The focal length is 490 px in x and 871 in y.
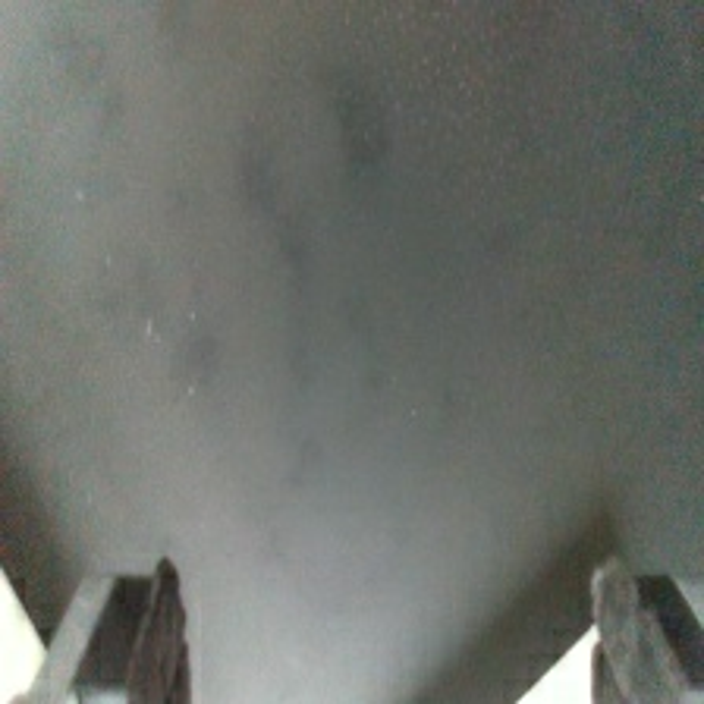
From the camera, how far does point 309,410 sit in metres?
0.151

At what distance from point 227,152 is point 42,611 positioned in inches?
4.00

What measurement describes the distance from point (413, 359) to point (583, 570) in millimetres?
69

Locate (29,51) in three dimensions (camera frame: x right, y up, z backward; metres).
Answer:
(-0.088, 0.044, -0.133)

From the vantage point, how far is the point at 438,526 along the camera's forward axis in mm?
158

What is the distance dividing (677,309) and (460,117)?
0.242 ft

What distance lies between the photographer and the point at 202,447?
15.2cm

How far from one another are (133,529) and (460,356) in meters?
0.105

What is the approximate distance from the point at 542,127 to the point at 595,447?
0.059 m

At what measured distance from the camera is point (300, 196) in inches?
5.56

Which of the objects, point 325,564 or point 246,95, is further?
point 325,564

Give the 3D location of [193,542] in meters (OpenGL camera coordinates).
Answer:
(-0.051, -0.035, -0.156)

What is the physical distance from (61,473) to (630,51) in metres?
0.179

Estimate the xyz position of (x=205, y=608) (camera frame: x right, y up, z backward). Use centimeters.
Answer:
(-4.8, -4.7, -16.0)

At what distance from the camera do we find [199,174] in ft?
0.457

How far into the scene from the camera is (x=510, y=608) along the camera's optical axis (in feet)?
0.534

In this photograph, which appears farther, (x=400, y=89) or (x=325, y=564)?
(x=325, y=564)

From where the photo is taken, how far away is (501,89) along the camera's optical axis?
138 millimetres

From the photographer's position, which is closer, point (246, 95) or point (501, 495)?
point (246, 95)

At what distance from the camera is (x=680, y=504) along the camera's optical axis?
0.519 feet

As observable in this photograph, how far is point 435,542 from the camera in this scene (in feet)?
0.522
